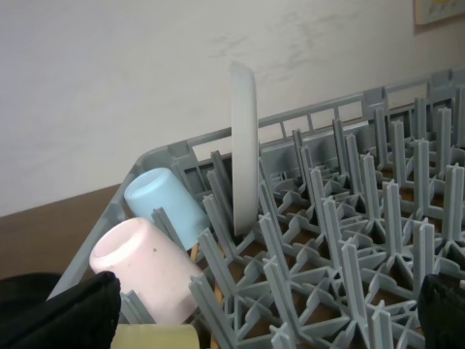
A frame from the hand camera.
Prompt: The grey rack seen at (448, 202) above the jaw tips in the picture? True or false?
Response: true

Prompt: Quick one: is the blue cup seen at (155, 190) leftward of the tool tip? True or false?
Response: true

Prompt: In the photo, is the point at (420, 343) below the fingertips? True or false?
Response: true

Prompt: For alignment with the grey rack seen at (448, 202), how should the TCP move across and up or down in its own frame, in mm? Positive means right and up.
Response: (164, -71)

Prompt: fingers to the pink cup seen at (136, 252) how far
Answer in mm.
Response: 193

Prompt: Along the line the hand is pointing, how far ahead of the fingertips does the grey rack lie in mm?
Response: 178

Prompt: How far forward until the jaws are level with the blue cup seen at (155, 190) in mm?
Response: 229

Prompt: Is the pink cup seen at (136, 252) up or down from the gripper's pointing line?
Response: down

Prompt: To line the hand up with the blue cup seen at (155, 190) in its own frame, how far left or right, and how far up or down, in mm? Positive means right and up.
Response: (-123, -87)

